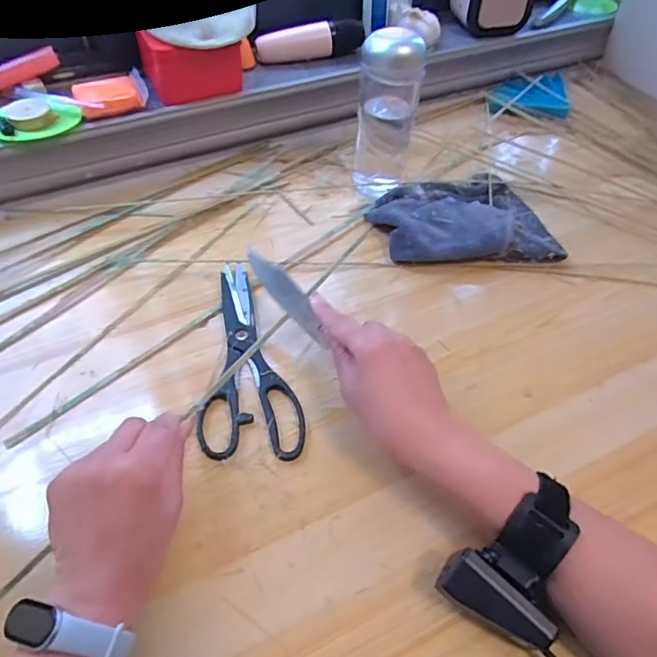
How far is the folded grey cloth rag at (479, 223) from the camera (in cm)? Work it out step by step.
Opposite edges: (366, 219), (538, 217)
Physical size across the line of sight ≈ 18.3 cm
Size in pixels = sqrt((538 - 366)^2 + (219 - 217)^2) = 172 px
Focal length ≈ 540 px
Depth = focal length * physical size / size in pixels = 540 * 18.3 / 172 = 57.5 cm
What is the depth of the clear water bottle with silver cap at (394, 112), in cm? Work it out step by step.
Opposite edges: (394, 26), (383, 195)
Physical size across the line of sight ≈ 17.4 cm
Size in pixels = sqrt((394 - 383)^2 + (195 - 26)^2) = 169 px
Depth = focal length * physical size / size in pixels = 540 * 17.4 / 169 = 55.6 cm
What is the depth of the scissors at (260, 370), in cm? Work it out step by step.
Opposite edges: (228, 264), (226, 459)
Physical size across the line of sight ≈ 17.1 cm
Size in pixels = sqrt((228 - 226)^2 + (459 - 264)^2) = 195 px
Depth = focal length * physical size / size in pixels = 540 * 17.1 / 195 = 47.4 cm
